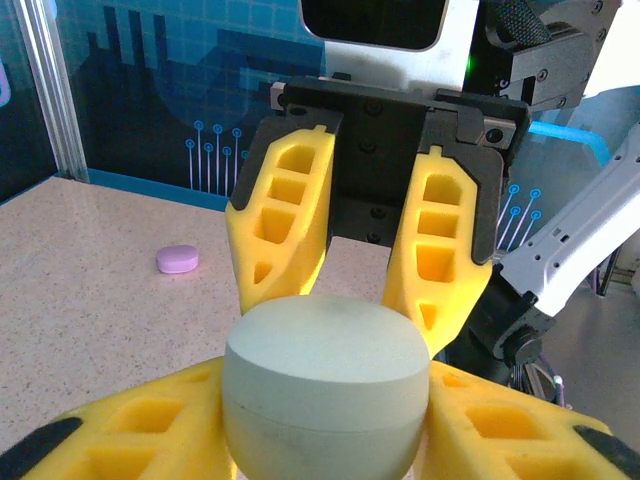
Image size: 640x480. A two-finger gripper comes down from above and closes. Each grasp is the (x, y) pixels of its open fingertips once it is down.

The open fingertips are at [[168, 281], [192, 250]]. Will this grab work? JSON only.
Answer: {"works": true}

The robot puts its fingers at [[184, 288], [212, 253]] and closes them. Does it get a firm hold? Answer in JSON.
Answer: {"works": false, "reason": "slips"}

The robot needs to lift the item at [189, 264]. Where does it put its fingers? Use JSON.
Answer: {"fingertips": [[151, 275], [200, 254]]}

